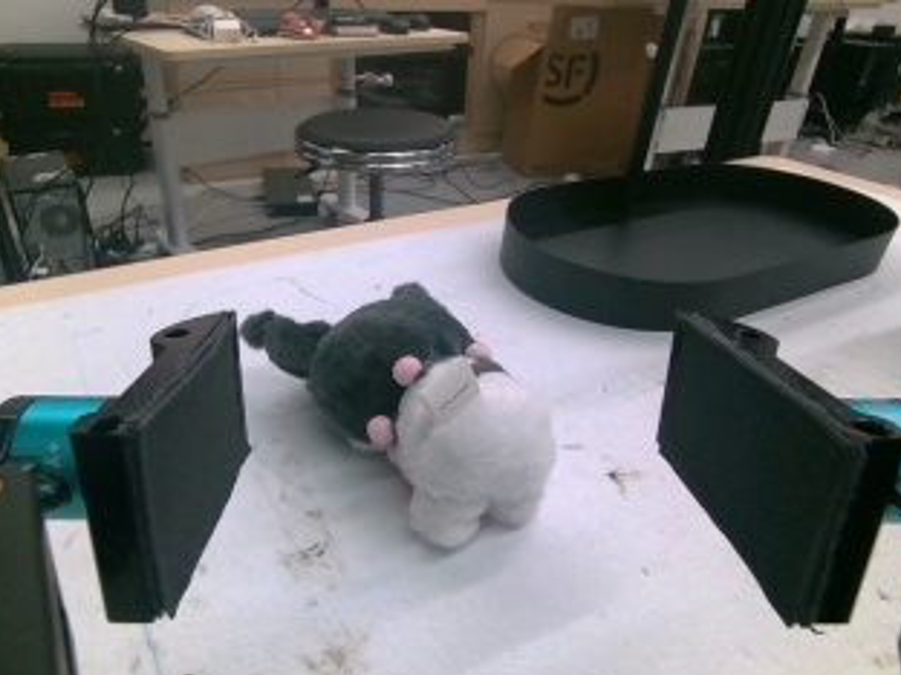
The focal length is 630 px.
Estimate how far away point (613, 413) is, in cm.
27.7
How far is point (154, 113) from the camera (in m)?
1.587
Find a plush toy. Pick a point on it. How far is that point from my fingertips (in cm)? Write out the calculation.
Where the fingertips would meet: pixel (452, 387), depth ~ 11.4 cm
Plush toy: pixel (417, 396), depth ~ 20.1 cm
Forward = object depth - fingertip depth = 20.1 - 11.4 = 8.7 cm
Right of the fingertips ~ -0.4 cm
Down from the fingertips ~ 0.9 cm
Straight-line distance = sqrt(forward**2 + right**2 + down**2) = sqrt(8.7**2 + (-0.4)**2 + 0.9**2) = 8.8 cm
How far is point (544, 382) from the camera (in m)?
0.295
